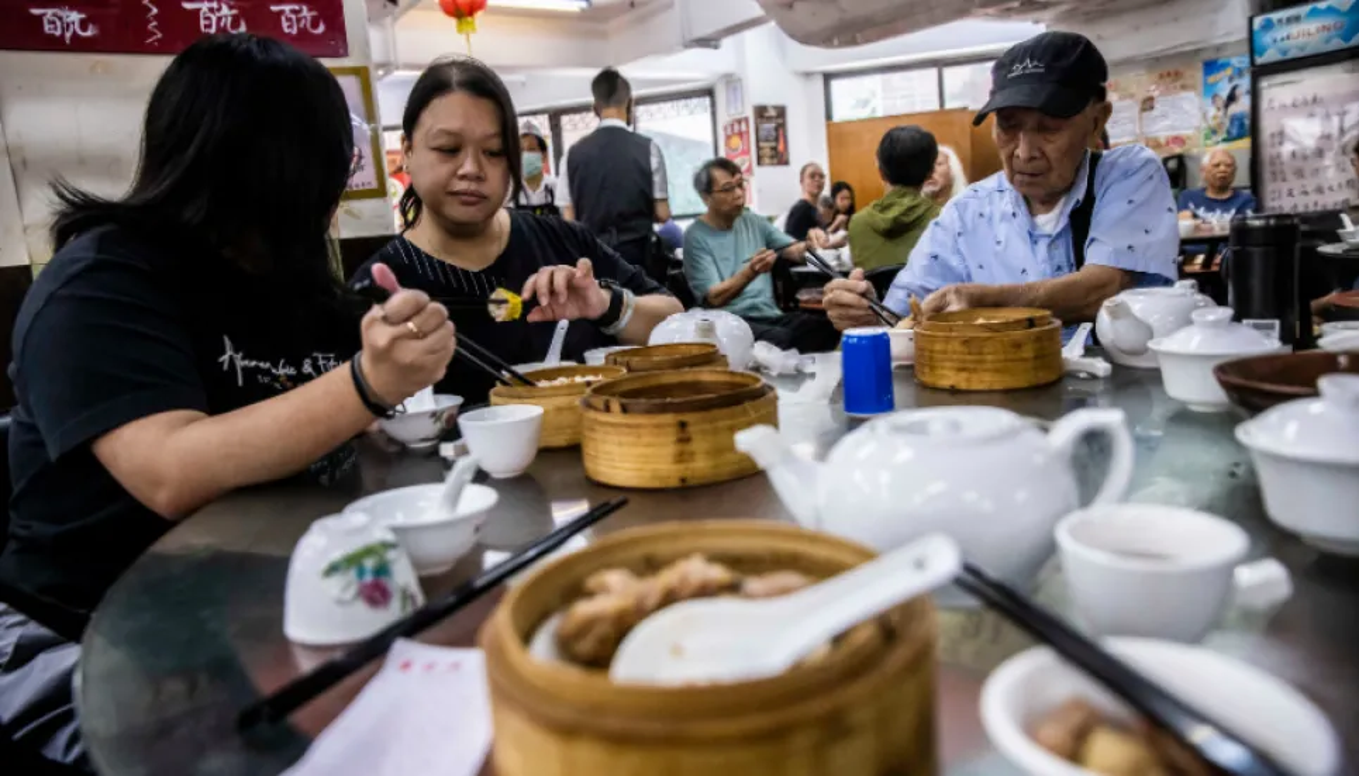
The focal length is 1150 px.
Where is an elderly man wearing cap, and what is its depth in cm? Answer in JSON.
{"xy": [1038, 204], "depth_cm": 175.6}
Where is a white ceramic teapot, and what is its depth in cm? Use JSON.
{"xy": [947, 480], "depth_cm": 63.5}
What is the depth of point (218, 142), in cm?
104.3
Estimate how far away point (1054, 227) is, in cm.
171.8
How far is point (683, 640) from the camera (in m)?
0.52
